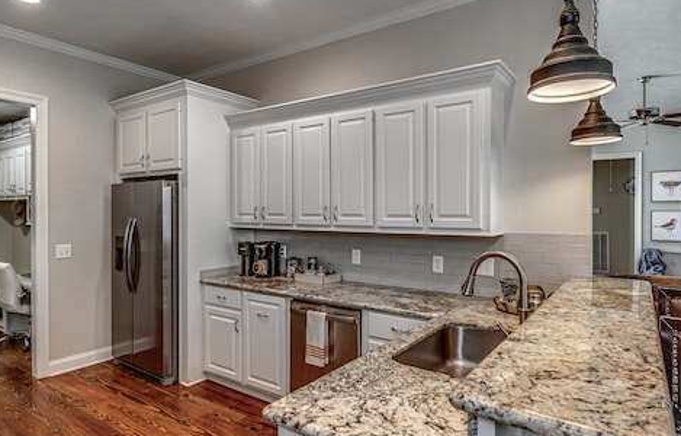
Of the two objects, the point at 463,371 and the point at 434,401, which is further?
the point at 463,371

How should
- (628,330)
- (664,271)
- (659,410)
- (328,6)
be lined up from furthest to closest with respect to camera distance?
(664,271)
(328,6)
(628,330)
(659,410)

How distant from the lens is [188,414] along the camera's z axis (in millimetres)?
3068

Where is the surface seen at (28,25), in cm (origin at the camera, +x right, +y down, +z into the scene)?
(-246, -151, 357)

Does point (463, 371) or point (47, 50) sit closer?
point (463, 371)

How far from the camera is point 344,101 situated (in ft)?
10.6

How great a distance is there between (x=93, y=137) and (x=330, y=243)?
7.97 ft

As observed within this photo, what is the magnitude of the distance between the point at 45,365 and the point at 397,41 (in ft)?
12.9

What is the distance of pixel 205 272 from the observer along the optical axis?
12.5ft

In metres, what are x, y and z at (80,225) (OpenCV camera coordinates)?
(-2.36, 0.08, 4.04)

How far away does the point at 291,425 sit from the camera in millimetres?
1117

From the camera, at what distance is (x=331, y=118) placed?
131 inches

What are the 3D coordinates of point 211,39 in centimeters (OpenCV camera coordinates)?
(-111, -152, 389)

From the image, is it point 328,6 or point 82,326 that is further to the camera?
point 82,326

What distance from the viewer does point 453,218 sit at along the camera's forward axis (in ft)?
9.18

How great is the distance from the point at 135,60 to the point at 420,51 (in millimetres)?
2764

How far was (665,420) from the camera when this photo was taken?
0.70 m

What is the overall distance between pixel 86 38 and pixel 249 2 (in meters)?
1.63

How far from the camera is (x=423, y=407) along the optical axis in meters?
1.24

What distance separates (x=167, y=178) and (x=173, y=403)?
1845mm

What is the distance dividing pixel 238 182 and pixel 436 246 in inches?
71.6

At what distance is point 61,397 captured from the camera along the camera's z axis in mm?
3354

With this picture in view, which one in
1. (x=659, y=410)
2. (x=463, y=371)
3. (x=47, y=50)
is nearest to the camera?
(x=659, y=410)
